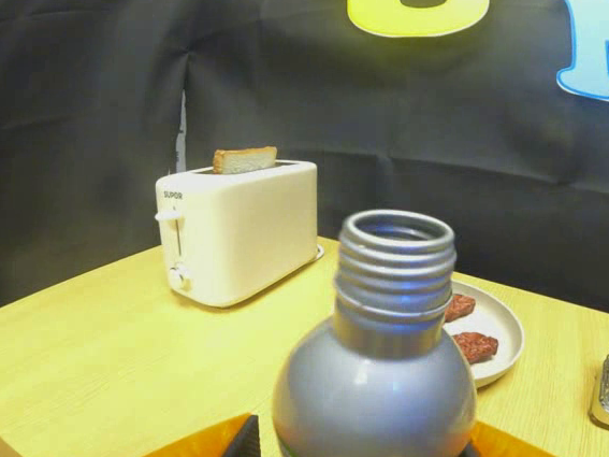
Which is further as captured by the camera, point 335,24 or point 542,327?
point 335,24

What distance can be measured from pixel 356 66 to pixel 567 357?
2.072 feet

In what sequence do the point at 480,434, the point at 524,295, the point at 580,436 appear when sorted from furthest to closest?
the point at 524,295
the point at 580,436
the point at 480,434

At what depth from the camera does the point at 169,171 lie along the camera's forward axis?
3.357ft

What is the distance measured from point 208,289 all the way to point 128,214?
70.6 centimetres

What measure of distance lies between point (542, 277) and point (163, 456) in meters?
0.55

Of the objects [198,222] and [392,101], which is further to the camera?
[392,101]

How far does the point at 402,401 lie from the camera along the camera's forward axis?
0.237ft

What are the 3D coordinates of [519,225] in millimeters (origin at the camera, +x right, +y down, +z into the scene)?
(323, -17, 465)

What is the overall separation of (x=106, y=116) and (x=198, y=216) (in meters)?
0.72

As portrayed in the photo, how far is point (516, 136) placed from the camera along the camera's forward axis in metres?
0.44

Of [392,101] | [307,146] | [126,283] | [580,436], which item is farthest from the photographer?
[307,146]

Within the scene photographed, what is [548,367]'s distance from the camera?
240 mm

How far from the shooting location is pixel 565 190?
40.8cm

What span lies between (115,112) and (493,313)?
1028 millimetres

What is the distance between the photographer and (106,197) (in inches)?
35.14

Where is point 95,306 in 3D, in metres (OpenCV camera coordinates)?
(-0.301, 0.110, 0.424)

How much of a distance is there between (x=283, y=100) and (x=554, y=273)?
26.03 inches

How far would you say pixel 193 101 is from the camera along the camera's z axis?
3.152ft

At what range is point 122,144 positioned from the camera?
890 millimetres

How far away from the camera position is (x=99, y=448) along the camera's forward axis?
19.3 cm

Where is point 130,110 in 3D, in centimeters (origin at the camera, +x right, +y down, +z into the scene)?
(-50.4, -40.7, 87.4)

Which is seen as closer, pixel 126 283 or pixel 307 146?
pixel 126 283
